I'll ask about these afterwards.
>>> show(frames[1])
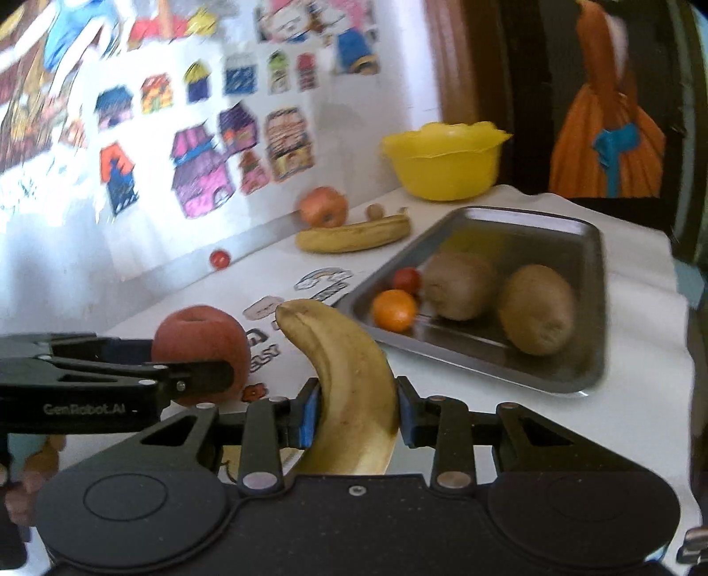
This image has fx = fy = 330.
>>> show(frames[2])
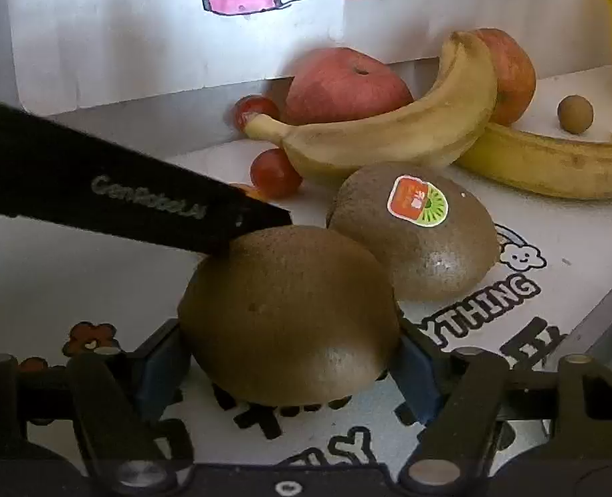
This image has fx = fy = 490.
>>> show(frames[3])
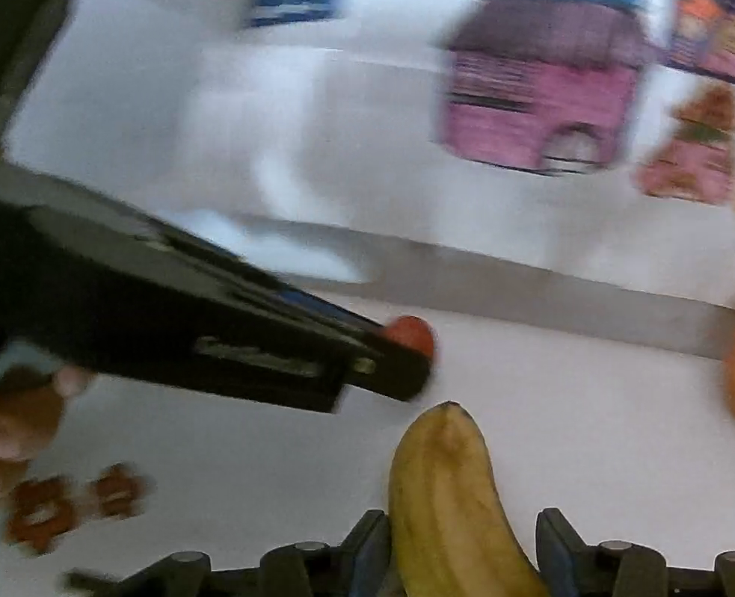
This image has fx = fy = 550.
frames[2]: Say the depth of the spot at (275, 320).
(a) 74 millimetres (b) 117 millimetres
(b)
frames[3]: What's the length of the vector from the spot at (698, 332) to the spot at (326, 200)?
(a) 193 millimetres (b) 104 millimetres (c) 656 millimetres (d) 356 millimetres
(a)
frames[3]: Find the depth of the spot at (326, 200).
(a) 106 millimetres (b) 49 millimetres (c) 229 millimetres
(c)
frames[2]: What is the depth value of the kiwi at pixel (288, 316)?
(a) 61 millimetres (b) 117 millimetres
(b)
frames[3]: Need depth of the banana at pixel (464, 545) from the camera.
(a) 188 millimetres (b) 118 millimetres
(b)
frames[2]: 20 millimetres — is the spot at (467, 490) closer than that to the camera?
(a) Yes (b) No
(b)
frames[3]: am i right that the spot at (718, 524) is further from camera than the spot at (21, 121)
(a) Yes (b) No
(b)
